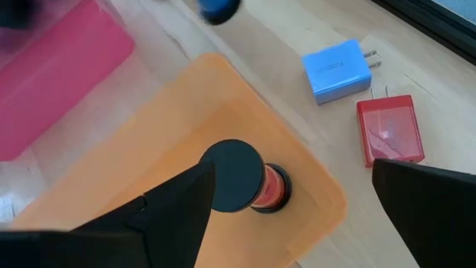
1. Follow the gripper's pointing line: does it get within 25 mm of the blue plug-in charger block at (337, 70)? Return a boolean.
false
2. From the wrist camera view, how far is the red charger block at (390, 137) from the fingertips? Answer in a sentence.
The red charger block at (390, 137) is 150 mm away.
3. Advance the TCP 76 mm along its approach direction: would it remain short of the blue plug-in charger block at (337, 70)? Return a boolean.
true
